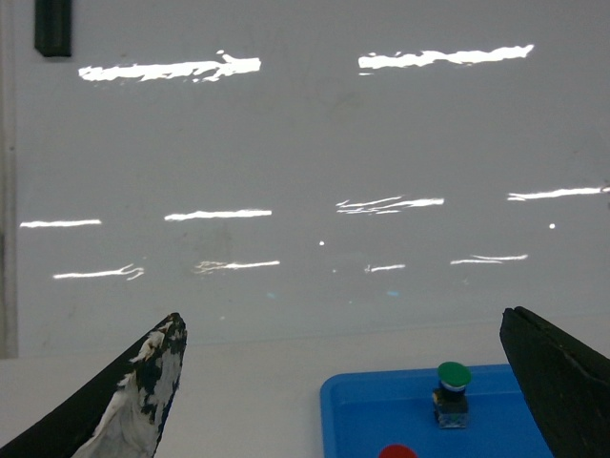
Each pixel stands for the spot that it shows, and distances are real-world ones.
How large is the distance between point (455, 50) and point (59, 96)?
68.1 centimetres

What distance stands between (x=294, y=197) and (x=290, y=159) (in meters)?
0.064

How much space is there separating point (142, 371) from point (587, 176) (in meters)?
0.836

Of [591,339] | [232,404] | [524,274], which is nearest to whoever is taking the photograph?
[232,404]

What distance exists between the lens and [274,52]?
2.146 ft

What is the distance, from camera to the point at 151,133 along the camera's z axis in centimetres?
64.8

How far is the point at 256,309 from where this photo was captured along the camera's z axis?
662mm

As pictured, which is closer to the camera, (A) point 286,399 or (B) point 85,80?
(A) point 286,399

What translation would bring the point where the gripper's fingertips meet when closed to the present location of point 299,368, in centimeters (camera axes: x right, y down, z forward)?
(-2.4, 17.5, 45.9)

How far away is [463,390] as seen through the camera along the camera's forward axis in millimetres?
441

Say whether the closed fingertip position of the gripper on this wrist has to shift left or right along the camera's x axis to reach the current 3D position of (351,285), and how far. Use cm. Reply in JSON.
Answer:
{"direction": "right", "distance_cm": 6.3}

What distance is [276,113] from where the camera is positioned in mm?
656

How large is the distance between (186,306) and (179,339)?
599 mm

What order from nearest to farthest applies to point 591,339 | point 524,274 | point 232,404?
1. point 232,404
2. point 591,339
3. point 524,274

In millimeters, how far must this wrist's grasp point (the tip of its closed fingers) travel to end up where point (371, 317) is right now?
589

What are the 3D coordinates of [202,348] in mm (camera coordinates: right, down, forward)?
(-173, 185, 616)

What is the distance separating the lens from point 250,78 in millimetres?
653

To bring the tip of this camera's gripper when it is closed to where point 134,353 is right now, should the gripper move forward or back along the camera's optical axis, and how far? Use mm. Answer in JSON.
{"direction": "back", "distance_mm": 21}

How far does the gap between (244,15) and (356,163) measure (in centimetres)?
31.5

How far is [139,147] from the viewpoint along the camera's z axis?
648 mm

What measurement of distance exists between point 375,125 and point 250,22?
10.80 inches

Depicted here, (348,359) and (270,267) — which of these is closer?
(348,359)

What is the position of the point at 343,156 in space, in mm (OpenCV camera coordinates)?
(58, -133, 661)

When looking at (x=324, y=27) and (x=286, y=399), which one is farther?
(x=324, y=27)

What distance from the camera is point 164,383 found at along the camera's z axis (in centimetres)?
8.5

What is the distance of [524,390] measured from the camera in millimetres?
91

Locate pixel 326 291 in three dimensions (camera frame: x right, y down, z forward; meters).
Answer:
(0.028, 0.100, 0.668)
